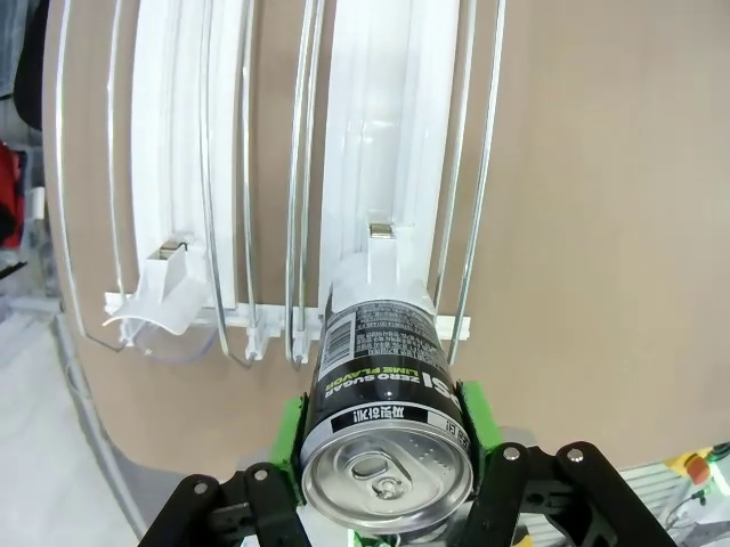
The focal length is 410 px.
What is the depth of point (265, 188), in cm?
22.4
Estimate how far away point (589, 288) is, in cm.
25.8
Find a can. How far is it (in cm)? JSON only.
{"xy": [386, 464], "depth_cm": 11.1}
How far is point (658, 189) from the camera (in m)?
0.229
